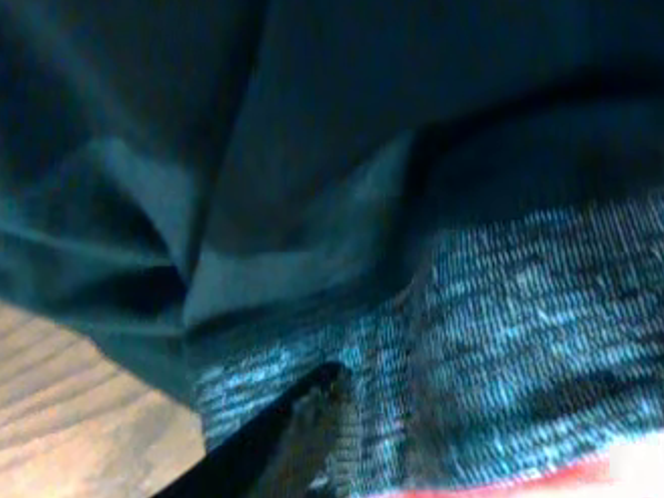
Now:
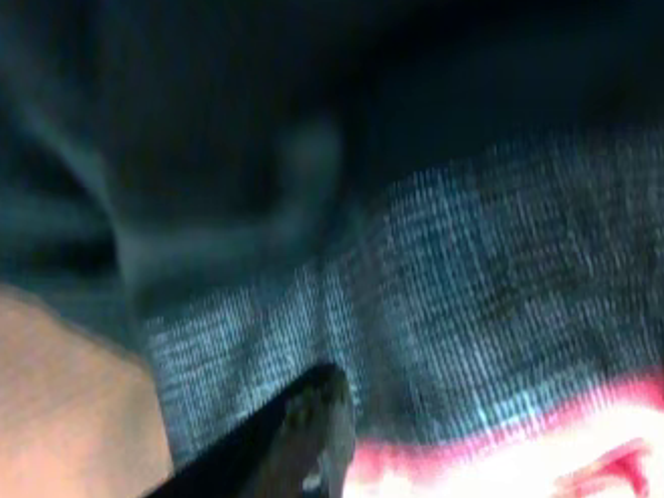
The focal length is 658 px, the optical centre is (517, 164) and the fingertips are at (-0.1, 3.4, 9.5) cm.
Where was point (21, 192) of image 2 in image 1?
[95, 229]
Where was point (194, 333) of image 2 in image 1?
[248, 369]
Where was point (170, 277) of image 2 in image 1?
[229, 319]
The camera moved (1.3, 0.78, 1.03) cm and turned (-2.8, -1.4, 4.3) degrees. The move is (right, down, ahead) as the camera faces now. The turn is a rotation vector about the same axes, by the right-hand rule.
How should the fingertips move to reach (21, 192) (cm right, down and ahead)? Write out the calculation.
In image 1: (95, 229)
Lens distortion: small
Without the rotation = (95, 229) rotated by (2.8, 1.4, -4.3) degrees = (124, 226)
Parallax in x = 124 - 21 = 103 px
Pixels from centre = 124 - 517 = -393 px
Depth = (focal length * move right - pixels from centre * move ahead) / parallax = (658 * 1.3 - (-393) * 1.03) / 103 = (855.4 - (-404.79)) / 103 = 1260.19 / 103 = 12.2 cm
Right of the camera = (x - centre x) * depth / focal length = (21 - 517) * 12.2 / 658 = -9.2 cm
Down from the camera = (y - centre y) * depth / focal length = (192 - 164) * 12.2 / 658 = 0.5 cm
From the fingertips = (right, down, depth) - fingertips = (-9.2, 0.5, 12.2) - (-0.1, 3.4, 9.5) = (-9.1, -2.9, 2.7) cm
If I closed now, would that point be between the fingertips? no
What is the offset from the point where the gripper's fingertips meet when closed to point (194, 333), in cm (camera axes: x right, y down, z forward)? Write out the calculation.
In image 1: (248, 369)
Lens distortion: small
Without the rotation = (248, 369) rotated by (2.8, 1.4, -4.3) degrees = (285, 351)
Parallax in x = 285 - 194 = 91 px
Pixels from centre = 285 - 517 = -232 px
Depth = (focal length * move right - pixels from centre * move ahead) / parallax = (658 * 1.3 - (-232) * 1.03) / 91 = (855.4 - (-238.96)) / 91 = 1094.36 / 91 = 12.0 cm
Right of the camera = (x - centre x) * depth / focal length = (194 - 517) * 12.0 / 658 = -5.9 cm
Down from the camera = (y - centre y) * depth / focal length = (333 - 164) * 12.0 / 658 = 3.1 cm
From the fingertips = (right, down, depth) - fingertips = (-5.9, 3.1, 12.0) - (-0.1, 3.4, 9.5) = (-5.8, -0.3, 2.5) cm
If I closed now, would that point be between the fingertips? no
